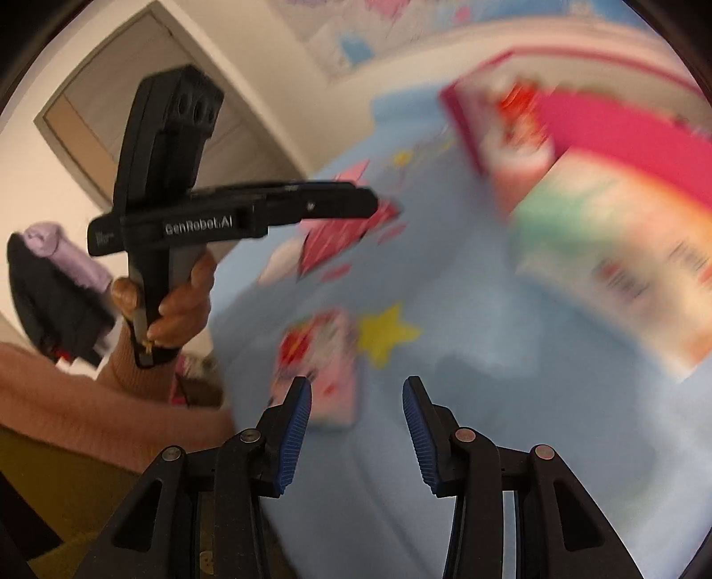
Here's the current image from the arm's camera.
Between the spot at (x=495, y=165) and the spot at (x=289, y=119), the object deeper in the scene is the spot at (x=289, y=119).
The spot at (x=495, y=165) and the spot at (x=289, y=119) sit about 49.3 inches from each other.
The distance separating the spot at (x=576, y=274) and the spot at (x=186, y=148) is roughly 9.1 inches.
Ranking the spot at (x=186, y=148) and the spot at (x=213, y=157) by depth, the farther comes out as the spot at (x=213, y=157).
From where the picture was taken, the spot at (x=576, y=274) is about 4.0 inches away.
From where the picture was taken, the spot at (x=426, y=499) is about 4.3 inches away.
